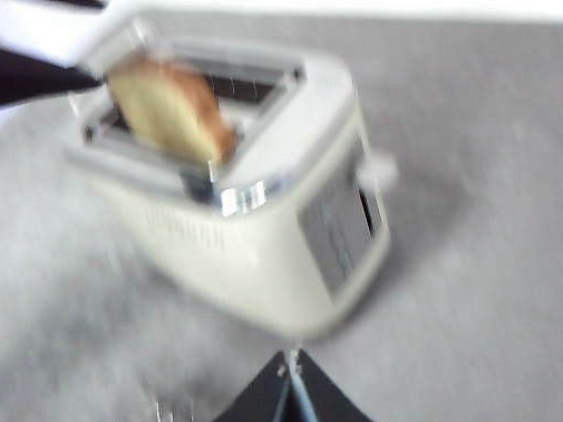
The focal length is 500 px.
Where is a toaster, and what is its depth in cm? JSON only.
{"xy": [273, 231], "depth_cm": 32.9}
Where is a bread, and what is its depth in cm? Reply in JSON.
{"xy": [166, 103], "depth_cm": 34.5}
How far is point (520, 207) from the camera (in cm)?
46.1
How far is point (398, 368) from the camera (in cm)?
40.5
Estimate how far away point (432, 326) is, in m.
0.417
